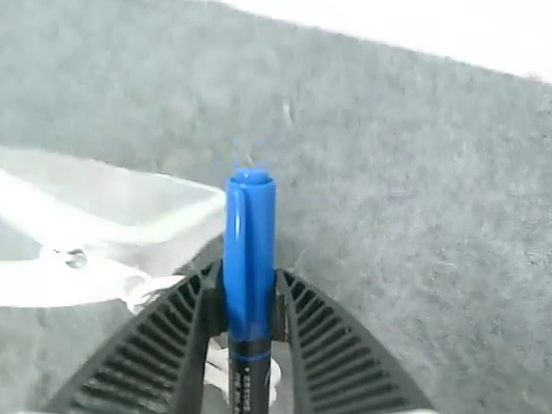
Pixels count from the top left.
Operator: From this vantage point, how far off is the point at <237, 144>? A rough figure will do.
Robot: 363 millimetres.
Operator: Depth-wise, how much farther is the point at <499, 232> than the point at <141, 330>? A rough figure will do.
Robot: 204 millimetres.
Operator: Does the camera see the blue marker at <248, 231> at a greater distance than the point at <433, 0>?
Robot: No.
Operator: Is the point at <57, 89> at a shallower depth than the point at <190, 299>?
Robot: No.
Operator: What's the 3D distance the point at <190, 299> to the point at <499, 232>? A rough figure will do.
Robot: 252 millimetres.
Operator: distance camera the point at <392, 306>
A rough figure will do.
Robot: 282 millimetres.
